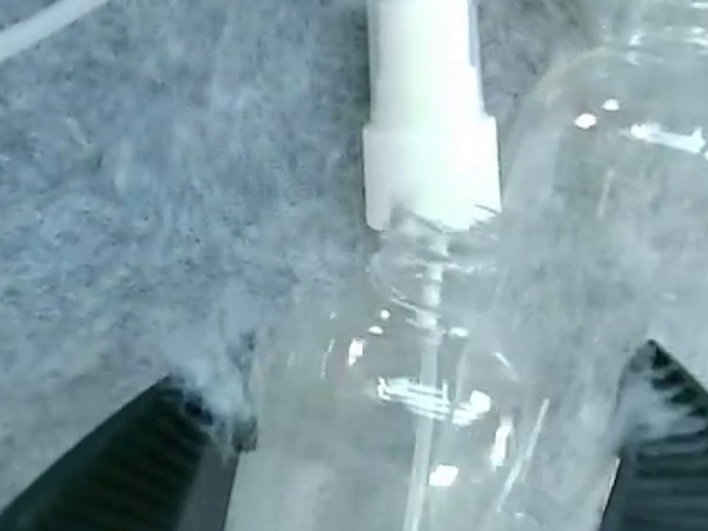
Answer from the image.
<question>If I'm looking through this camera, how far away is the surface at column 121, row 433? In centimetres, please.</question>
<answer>Approximately 10.3 cm.</answer>
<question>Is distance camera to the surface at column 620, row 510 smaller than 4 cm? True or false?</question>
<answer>false</answer>
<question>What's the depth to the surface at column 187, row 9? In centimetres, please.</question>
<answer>I'd estimate 11.2 cm.</answer>
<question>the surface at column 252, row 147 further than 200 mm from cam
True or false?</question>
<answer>false</answer>
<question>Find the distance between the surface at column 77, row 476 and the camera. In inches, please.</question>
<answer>I'd estimate 3.7 in.</answer>
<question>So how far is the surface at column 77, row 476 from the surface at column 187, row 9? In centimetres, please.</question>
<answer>Best guess: 6.9 cm.</answer>
